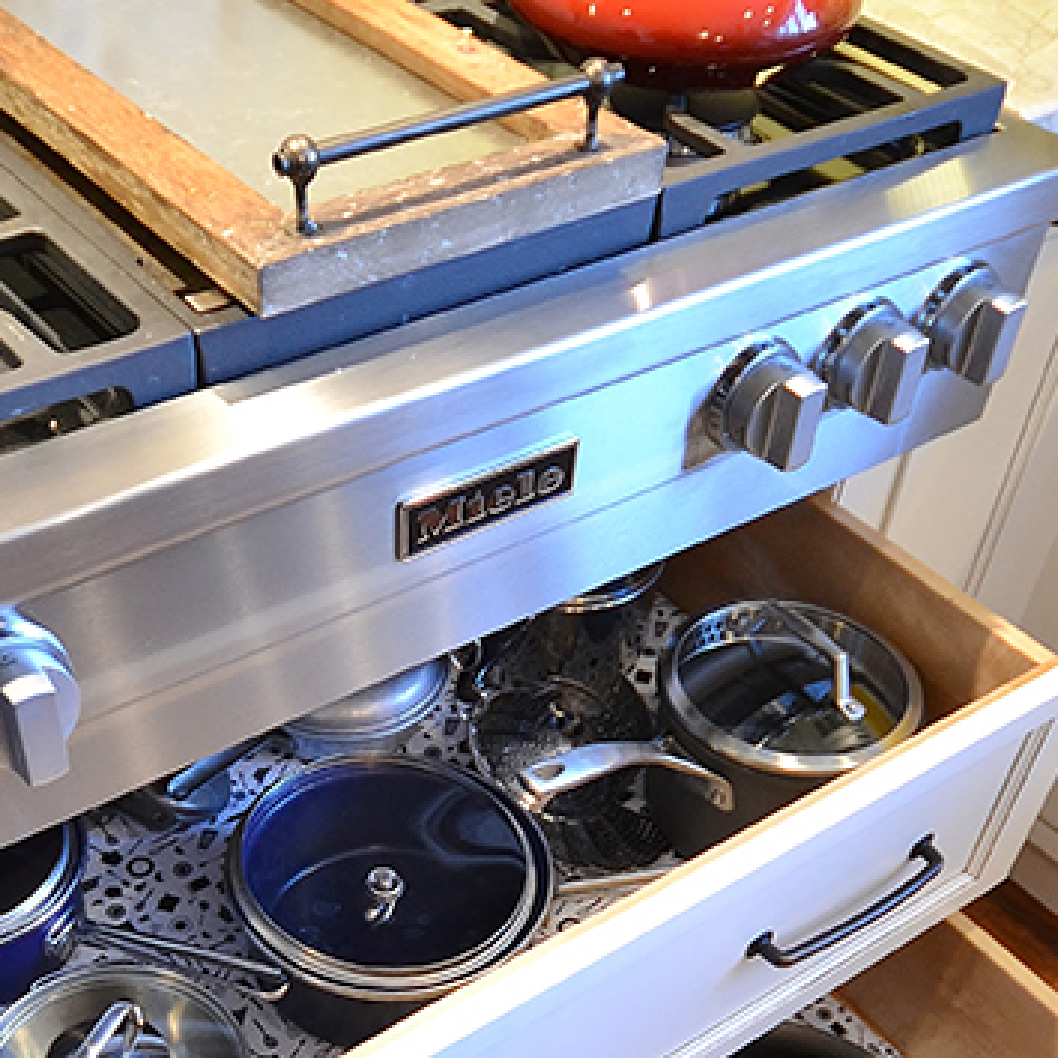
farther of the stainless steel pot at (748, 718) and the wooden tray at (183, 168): The stainless steel pot.
